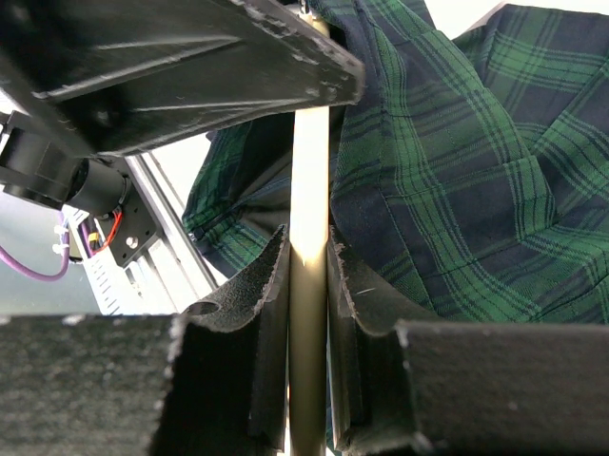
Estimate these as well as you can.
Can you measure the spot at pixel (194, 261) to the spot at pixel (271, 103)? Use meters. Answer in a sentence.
The distance separating the spot at pixel (194, 261) and the spot at pixel (271, 103) is roughly 0.29 meters.
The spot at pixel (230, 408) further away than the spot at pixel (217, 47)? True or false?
false
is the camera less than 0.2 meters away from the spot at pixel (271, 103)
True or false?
true
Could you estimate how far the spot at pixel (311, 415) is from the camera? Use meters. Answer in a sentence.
The depth of the spot at pixel (311, 415) is 0.12 meters.
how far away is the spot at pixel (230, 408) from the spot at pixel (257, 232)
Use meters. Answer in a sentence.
distance from the spot at pixel (257, 232) to the spot at pixel (230, 408) is roughly 0.27 meters
